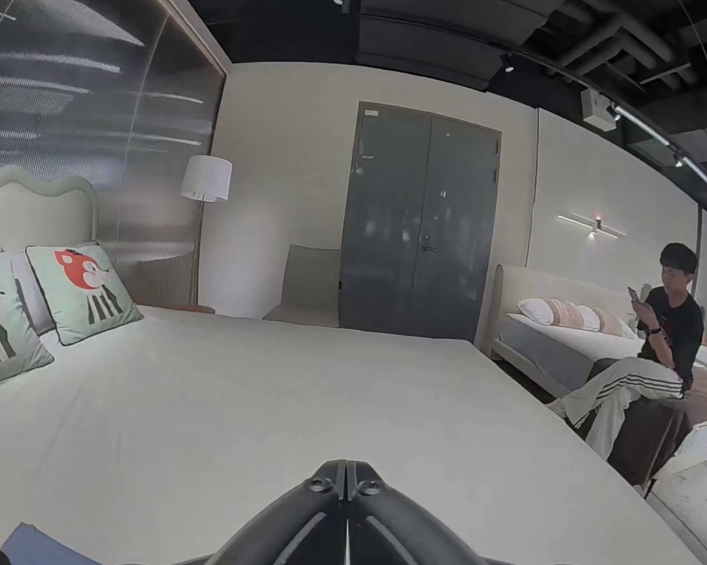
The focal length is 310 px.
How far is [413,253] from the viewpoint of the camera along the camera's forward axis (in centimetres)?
291.8

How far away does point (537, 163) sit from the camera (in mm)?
2841

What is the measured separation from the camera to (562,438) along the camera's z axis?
552 mm

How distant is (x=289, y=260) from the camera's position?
6.986ft

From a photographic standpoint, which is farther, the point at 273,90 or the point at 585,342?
the point at 273,90

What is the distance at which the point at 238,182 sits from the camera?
9.073 ft

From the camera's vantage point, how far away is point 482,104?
9.171 feet

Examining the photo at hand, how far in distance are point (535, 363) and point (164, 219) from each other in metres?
3.10

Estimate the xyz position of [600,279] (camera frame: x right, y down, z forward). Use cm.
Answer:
(293.6, -14.9, 297.3)

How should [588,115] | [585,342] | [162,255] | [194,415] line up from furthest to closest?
[588,115] > [162,255] > [585,342] > [194,415]

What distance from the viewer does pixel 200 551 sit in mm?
230

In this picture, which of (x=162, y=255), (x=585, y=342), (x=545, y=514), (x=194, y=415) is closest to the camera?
(x=545, y=514)

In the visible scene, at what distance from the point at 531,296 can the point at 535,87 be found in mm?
2447

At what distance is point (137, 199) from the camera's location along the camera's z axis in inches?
70.18

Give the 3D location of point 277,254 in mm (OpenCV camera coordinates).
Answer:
(-703, -271, 2840)

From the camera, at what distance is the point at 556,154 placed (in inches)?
111.34

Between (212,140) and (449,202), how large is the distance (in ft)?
7.83

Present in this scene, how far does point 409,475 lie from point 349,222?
2.59 metres

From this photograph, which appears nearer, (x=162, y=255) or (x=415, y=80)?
(x=162, y=255)

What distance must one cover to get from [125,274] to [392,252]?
87.81 inches

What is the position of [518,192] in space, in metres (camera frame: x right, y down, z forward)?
(1.696, -0.978, 2.890)

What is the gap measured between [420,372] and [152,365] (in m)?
0.78

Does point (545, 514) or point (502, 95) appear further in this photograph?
point (502, 95)
